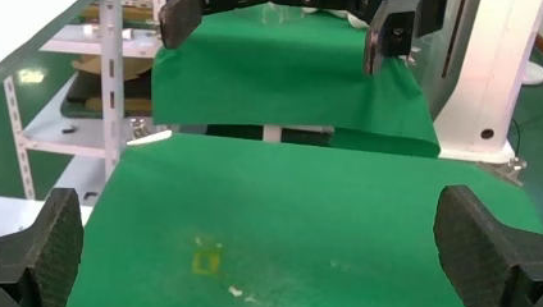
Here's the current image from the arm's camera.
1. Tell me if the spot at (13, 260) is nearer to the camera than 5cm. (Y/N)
N
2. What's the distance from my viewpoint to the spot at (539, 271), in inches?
4.7in
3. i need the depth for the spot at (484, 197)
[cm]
84.6cm
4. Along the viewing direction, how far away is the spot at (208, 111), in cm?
144.2cm
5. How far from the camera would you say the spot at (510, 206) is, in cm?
83.7cm
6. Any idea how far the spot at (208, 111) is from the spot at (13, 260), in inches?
52.7in
